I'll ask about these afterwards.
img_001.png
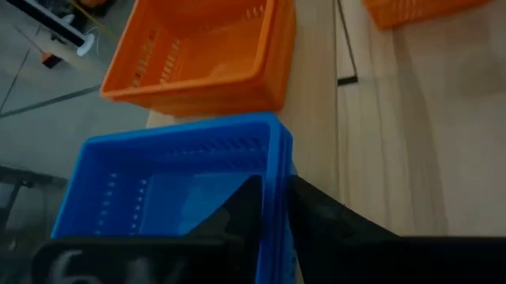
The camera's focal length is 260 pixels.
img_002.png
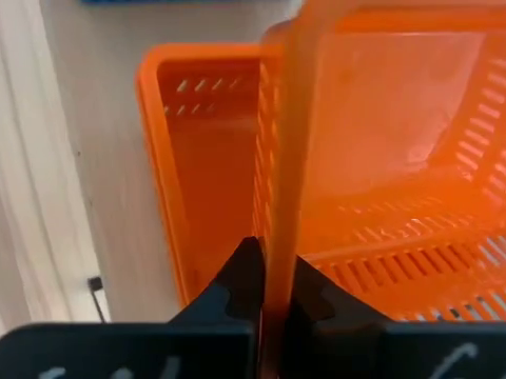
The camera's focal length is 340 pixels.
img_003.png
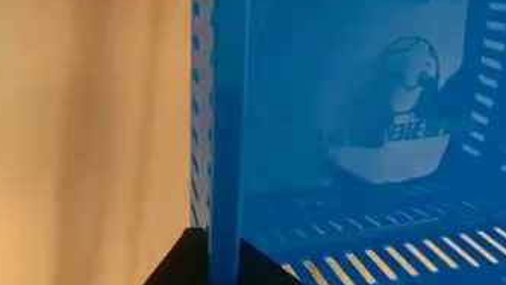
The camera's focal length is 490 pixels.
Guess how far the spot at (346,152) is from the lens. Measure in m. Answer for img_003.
0.219 m.
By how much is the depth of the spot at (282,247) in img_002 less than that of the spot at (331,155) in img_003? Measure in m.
0.148 m.
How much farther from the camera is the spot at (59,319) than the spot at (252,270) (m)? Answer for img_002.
0.189 m.
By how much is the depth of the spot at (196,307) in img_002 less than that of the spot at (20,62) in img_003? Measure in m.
0.201 m.
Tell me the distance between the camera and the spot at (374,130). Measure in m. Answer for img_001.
0.292 m.
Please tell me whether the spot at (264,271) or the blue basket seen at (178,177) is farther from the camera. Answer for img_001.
The blue basket seen at (178,177).
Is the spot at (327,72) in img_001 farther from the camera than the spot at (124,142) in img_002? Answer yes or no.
Yes.
